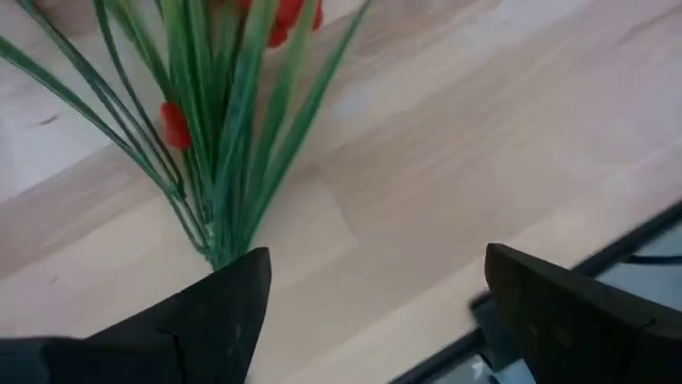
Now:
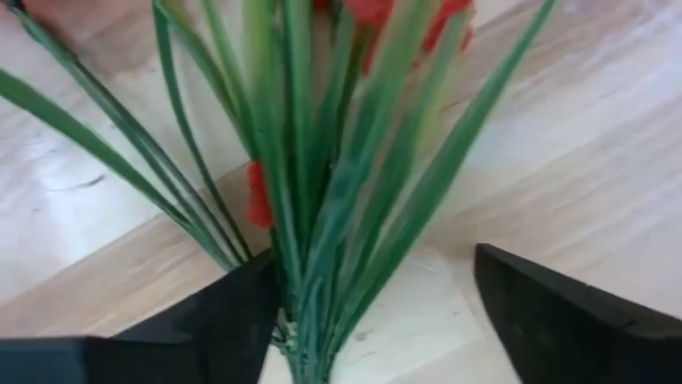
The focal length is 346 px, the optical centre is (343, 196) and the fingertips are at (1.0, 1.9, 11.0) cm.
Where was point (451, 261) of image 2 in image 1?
[330, 184]
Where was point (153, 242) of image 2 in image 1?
[99, 172]
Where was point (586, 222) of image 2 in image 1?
[423, 157]
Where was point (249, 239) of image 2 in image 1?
[177, 164]
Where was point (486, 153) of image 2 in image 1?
[350, 106]
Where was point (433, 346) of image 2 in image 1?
[322, 249]
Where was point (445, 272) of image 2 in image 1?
[326, 192]
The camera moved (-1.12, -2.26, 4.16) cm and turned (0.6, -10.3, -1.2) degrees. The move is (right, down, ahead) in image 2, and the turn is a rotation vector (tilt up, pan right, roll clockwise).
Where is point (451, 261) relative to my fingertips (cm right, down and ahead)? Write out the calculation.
Match in image 1: (330, 184)
Lens distortion: small
Corrected for the turn = (330, 184) rotated by (-0.6, 10.3, 1.2) degrees = (393, 188)
Parallax in y = 188 - 261 = -73 px
Pixels from centre = 188 - 196 = -8 px
Depth = (focal length * move down - pixels from centre * move ahead) / parallax = (346 * (-2.26) - (-8) * 4.16) / (-73) = (-781.96 - (-33.28)) / (-73) = -748.68 / (-73) = 10.3 cm
Right of the camera = (x - centre x) * depth / focal length = (451 - 343) * 10.3 / 346 = 3.2 cm
Down from the camera = (y - centre y) * depth / focal length = (261 - 196) * 10.3 / 346 = 1.9 cm
From the fingertips = (right, down, depth) - fingertips = (3.2, 1.9, 10.3) - (1.0, 1.9, 11.0) = (2.2, 0.0, -0.7) cm
Between the fingers? maybe
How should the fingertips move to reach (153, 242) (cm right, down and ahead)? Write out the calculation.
Match in image 1: (99, 172)
Lens distortion: small
Corrected for the turn = (99, 172) rotated by (-0.6, 10.3, 1.2) degrees = (183, 174)
Parallax in y = 174 - 242 = -68 px
Pixels from centre = 174 - 196 = -22 px
Depth = (focal length * move down - pixels from centre * move ahead) / parallax = (346 * (-2.26) - (-22) * 4.16) / (-68) = (-781.96 - (-91.52)) / (-68) = -690.44 / (-68) = 10.2 cm
Right of the camera = (x - centre x) * depth / focal length = (153 - 343) * 10.2 / 346 = -5.6 cm
Down from the camera = (y - centre y) * depth / focal length = (242 - 196) * 10.2 / 346 = 1.4 cm
From the fingertips = (right, down, depth) - fingertips = (-5.6, 1.4, 10.2) - (1.0, 1.9, 11.0) = (-6.6, -0.5, -0.8) cm
Between the fingers? no
